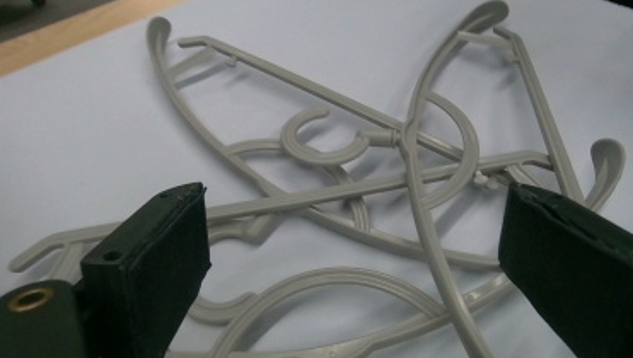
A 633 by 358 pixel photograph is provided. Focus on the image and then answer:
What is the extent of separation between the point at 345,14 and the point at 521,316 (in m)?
0.325

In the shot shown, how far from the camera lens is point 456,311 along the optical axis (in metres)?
0.190

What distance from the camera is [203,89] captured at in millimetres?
321

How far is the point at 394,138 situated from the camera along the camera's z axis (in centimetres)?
26.9

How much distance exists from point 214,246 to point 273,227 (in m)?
0.039

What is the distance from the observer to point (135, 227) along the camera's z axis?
0.241ft

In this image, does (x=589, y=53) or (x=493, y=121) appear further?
(x=589, y=53)

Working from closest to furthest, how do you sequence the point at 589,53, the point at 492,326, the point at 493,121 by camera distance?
the point at 492,326, the point at 493,121, the point at 589,53

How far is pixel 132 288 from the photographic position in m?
0.063

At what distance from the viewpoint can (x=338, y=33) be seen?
1.223ft

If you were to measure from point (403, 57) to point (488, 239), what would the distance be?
194 mm

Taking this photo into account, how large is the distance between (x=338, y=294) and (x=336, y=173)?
0.271 feet

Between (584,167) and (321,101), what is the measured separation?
0.675 ft

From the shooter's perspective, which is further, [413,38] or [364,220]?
[413,38]

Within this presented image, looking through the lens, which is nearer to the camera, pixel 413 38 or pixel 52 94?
pixel 52 94

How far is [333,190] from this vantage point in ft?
0.802

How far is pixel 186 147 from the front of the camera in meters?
0.282

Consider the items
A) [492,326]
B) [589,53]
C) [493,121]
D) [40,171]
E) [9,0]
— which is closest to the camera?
[492,326]

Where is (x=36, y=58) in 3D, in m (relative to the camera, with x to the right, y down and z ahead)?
(-0.283, -0.122, 0.370)

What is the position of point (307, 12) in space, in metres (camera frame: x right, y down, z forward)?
(-0.009, -0.177, 0.394)

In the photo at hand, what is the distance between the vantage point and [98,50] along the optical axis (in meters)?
0.352

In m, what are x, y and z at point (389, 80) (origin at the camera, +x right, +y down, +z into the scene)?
(0.065, -0.087, 0.330)

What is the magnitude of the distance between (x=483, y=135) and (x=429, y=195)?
9.1cm
